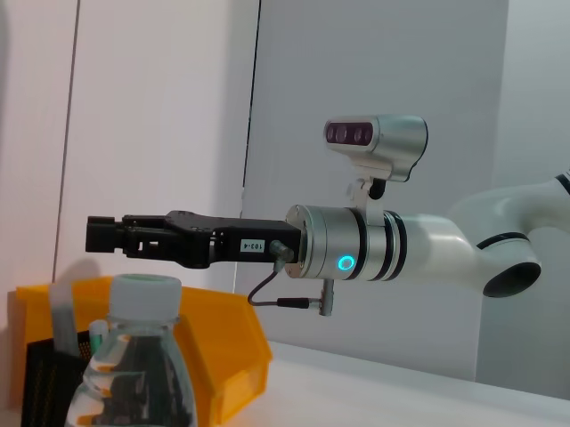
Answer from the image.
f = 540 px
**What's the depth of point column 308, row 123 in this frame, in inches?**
36.5

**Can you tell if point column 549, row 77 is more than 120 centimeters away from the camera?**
yes

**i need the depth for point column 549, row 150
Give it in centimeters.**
238.8

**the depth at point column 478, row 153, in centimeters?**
83.5

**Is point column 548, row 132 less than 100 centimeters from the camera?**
no

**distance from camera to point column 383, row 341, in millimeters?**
873

